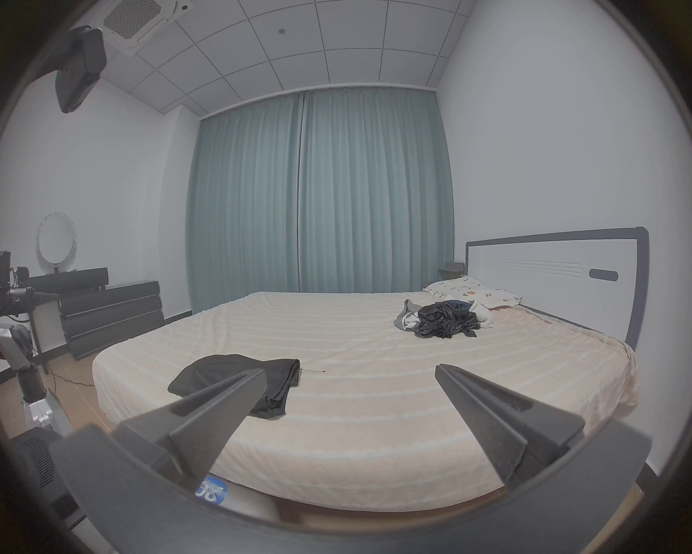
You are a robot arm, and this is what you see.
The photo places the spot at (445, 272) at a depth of 1.9 metres.
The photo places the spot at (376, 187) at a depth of 1.8 metres.
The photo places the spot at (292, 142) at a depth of 1.8 metres.
